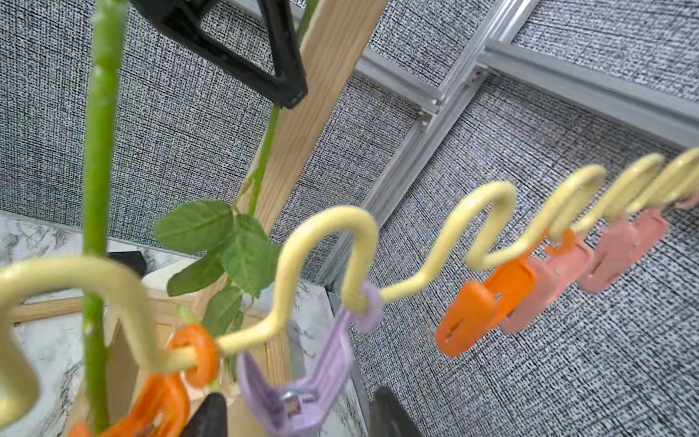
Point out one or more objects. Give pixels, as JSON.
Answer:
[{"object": "clothes hanger", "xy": [321, 230]}]

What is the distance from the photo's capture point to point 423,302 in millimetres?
510

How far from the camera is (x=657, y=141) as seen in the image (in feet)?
1.16

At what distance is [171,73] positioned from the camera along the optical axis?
1.378 feet

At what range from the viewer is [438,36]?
0.50 metres

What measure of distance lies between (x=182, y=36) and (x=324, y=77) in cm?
15.5

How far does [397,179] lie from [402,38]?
0.20 metres

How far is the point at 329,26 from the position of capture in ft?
0.82

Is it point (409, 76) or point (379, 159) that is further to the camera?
point (379, 159)

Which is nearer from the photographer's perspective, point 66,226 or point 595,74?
point 595,74

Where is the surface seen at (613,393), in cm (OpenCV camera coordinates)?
(23.1, 14.8, 32.2)

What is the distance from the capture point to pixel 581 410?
33.5 centimetres

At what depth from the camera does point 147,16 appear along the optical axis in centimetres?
11.3

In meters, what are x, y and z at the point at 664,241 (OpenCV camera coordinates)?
(0.271, 0.020, 0.328)

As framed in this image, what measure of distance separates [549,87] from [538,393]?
1.045 ft

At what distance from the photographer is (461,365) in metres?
0.44

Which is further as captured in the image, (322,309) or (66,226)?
(322,309)

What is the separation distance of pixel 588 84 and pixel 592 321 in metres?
0.23
